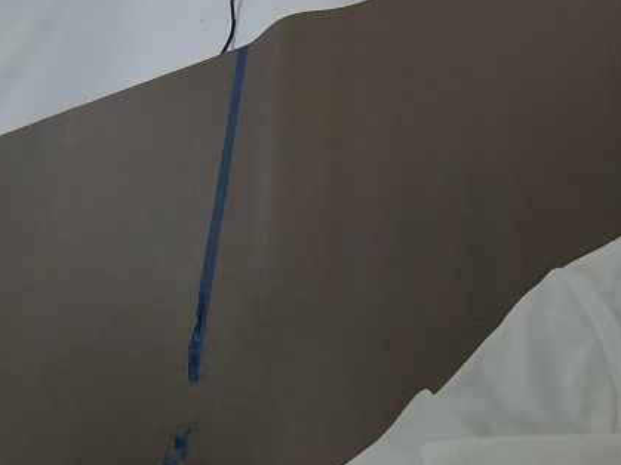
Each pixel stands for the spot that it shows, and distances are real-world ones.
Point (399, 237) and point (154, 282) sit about 0.181 metres from each other.
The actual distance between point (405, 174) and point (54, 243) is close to 0.304 metres.
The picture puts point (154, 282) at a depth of 0.466 metres.
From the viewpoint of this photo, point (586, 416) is 0.286 metres away.
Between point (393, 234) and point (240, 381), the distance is 0.120 metres.
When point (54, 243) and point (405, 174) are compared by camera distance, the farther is point (54, 243).
